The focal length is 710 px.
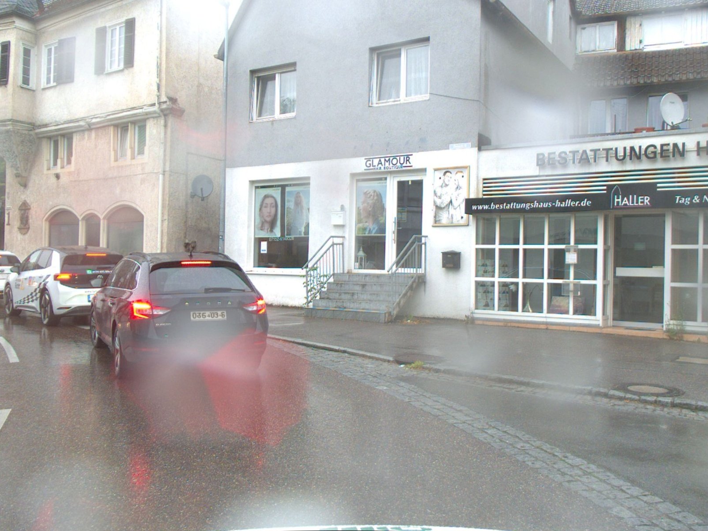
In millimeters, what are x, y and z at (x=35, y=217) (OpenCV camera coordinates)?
(-11774, -1700, 26154)

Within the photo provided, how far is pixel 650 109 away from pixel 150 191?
53.1 ft

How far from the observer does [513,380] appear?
29.4ft

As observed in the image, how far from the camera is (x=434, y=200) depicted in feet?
53.7

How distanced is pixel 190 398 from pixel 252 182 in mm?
12295

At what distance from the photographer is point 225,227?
19.6 m

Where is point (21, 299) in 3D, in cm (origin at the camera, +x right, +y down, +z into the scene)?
(-735, 71, 1565)

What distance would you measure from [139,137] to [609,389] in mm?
18329

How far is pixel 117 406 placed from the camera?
23.4 ft

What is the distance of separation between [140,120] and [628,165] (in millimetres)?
14836

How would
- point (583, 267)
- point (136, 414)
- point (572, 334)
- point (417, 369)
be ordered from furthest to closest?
point (583, 267), point (572, 334), point (417, 369), point (136, 414)

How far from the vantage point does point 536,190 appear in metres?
15.2

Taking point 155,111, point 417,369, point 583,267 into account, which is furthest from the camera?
point 155,111

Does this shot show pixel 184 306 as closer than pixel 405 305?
Yes

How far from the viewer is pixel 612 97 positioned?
23816mm

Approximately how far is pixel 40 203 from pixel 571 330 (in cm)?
1997

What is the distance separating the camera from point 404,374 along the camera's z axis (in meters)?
9.37

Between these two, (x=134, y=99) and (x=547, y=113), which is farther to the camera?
(x=134, y=99)

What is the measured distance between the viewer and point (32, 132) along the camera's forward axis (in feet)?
83.8

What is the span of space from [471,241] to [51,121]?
16.7m

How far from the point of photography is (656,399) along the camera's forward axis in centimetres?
795

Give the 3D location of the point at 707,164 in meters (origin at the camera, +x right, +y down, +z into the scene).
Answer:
(6.58, -1.79, 13.44)

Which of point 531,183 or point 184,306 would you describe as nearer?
point 184,306
